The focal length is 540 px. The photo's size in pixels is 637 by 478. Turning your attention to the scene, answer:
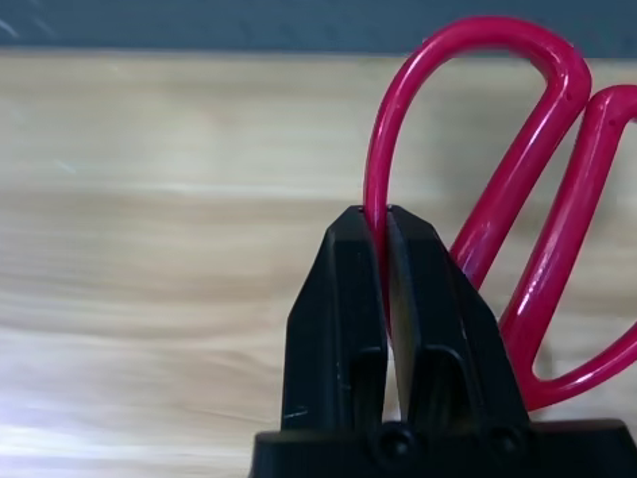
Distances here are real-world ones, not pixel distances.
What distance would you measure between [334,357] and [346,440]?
2.0 cm

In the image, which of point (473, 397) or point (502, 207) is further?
point (502, 207)

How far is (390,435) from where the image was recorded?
0.065 metres

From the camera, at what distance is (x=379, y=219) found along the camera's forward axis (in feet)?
0.397

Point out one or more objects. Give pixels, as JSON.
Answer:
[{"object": "red-handled scissors", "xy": [554, 211]}]

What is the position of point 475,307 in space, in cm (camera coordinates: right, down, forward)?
(2.8, 1.2, 9.2)

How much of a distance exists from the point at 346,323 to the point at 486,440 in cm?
3.1

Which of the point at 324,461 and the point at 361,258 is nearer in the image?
the point at 324,461

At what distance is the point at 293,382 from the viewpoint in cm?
8.2

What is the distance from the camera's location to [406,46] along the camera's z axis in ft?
0.867

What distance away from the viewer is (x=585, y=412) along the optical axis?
18.6cm

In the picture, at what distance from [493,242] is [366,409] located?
0.160 feet

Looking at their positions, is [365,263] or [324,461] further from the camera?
[365,263]

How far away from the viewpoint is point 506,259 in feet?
0.723

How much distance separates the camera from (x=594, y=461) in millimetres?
60

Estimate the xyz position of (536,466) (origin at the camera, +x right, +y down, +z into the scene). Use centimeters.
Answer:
(2.5, 2.6, 6.0)

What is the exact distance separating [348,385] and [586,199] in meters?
0.069

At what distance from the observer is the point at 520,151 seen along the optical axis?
11.5 centimetres
